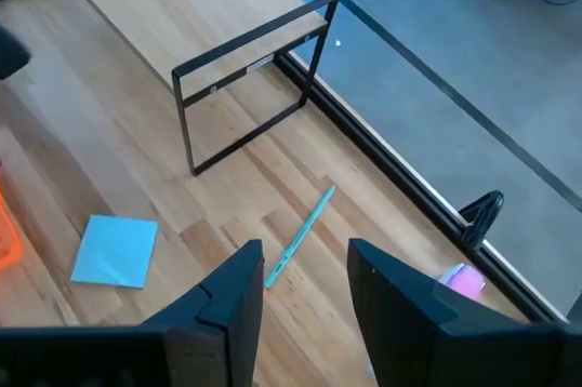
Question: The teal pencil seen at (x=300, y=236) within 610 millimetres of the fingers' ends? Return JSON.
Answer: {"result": true}

